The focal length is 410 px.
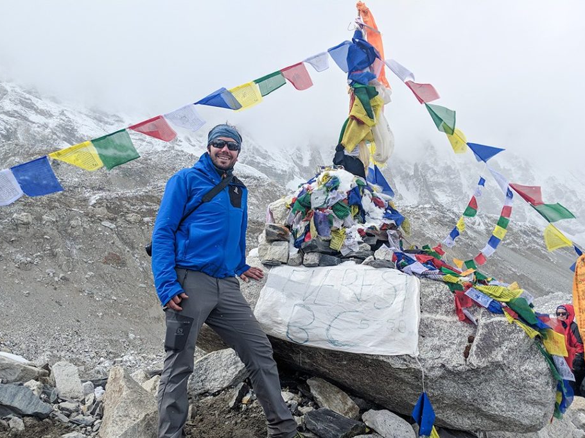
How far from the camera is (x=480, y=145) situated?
18.8ft

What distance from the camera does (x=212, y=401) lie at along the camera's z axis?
4.14 meters

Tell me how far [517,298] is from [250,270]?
8.54ft

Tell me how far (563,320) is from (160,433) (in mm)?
5872

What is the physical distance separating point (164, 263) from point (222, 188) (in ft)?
2.64

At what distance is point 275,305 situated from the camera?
4571mm

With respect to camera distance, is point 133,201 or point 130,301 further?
point 133,201

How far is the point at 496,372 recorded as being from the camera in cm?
364

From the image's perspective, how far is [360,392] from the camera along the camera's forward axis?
433 cm

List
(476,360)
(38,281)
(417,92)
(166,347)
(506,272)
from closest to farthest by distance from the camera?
(166,347) < (476,360) < (417,92) < (38,281) < (506,272)

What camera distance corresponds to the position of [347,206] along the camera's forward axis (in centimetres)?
563

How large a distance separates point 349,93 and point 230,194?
13.0 ft

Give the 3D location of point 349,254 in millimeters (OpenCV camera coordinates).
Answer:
(715, 451, 5166)

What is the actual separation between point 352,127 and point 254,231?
59.2 ft

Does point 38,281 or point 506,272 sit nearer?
point 38,281

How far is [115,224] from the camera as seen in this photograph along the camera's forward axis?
19490 millimetres

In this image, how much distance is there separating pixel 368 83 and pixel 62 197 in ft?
60.3

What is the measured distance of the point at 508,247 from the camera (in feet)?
177

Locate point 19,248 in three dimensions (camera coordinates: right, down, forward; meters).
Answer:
(-10.50, 1.14, 15.49)

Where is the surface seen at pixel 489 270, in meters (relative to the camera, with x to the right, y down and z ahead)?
(18.79, 4.90, 39.66)

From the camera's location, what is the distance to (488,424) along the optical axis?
3.82 meters

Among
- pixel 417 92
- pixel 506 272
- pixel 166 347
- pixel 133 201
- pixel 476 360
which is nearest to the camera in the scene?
pixel 166 347

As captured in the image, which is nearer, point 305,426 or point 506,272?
point 305,426
